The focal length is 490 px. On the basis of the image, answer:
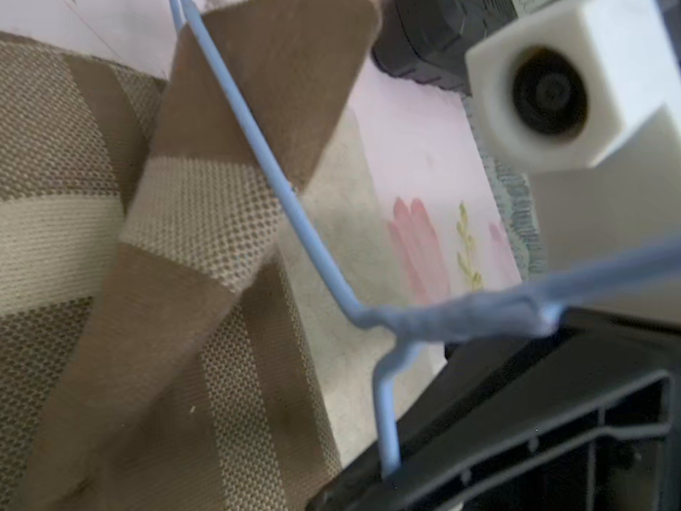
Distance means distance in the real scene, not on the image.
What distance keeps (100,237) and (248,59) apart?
0.074 meters

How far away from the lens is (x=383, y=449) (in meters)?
0.103

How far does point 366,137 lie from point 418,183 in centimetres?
7.9

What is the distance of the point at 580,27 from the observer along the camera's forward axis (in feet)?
0.347

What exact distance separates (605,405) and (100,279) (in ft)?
0.472

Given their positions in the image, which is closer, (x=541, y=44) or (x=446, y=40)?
(x=541, y=44)

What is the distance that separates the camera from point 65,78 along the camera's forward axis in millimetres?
168

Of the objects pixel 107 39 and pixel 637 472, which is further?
pixel 107 39

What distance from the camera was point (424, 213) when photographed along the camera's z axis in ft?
1.484

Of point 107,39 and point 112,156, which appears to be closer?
point 112,156

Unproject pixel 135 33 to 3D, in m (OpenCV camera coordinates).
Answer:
(-0.102, -0.102, 0.240)

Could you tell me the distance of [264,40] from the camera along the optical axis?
139 mm

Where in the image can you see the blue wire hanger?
(272,163)

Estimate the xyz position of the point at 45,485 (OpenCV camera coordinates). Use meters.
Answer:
(-0.080, 0.058, 0.119)

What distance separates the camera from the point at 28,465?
0.119 m

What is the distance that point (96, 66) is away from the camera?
182 mm

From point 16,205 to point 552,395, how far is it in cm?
15.1

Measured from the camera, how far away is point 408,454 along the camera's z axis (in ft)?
0.352
